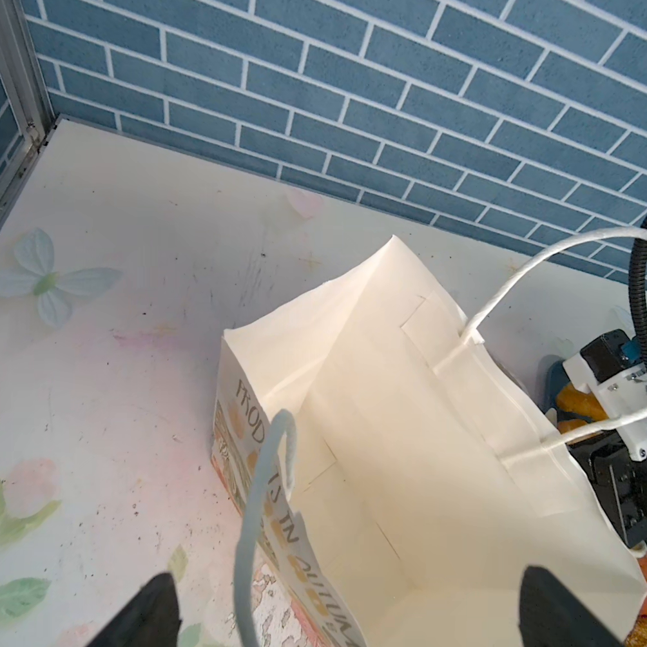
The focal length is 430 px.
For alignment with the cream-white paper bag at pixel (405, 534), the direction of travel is right.
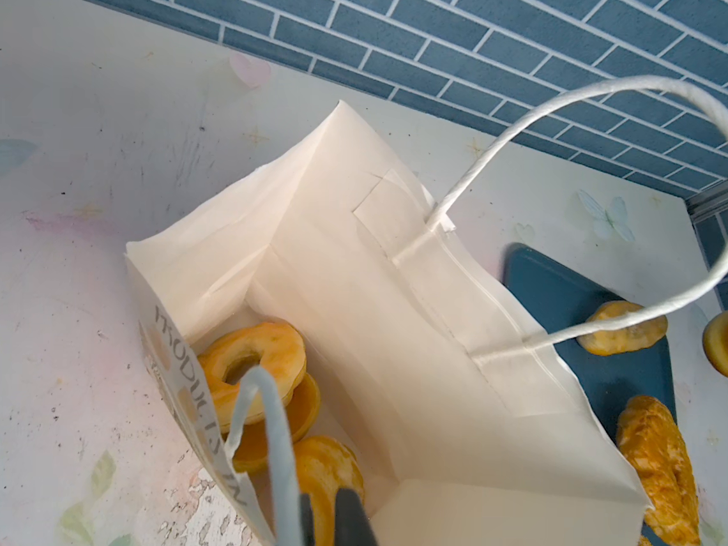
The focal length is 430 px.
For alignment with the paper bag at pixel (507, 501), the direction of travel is right.
